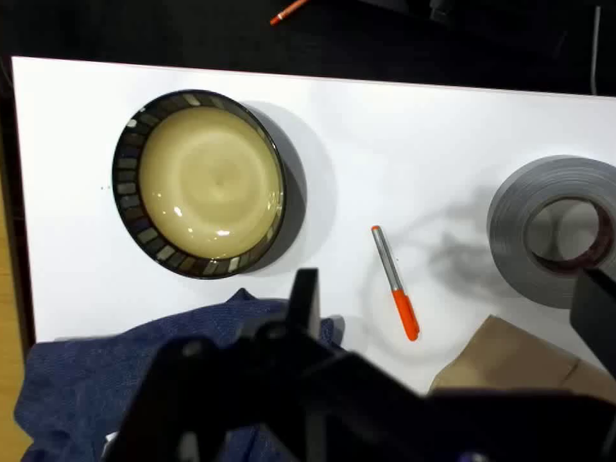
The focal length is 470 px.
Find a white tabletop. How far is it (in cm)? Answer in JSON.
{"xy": [390, 148], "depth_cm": 51.2}
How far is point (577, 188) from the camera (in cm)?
43.9
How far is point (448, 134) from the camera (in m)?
0.498
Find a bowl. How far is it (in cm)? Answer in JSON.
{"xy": [215, 183], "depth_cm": 53.8}
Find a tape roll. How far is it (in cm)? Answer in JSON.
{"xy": [510, 231], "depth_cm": 46.0}
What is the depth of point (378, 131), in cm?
50.9
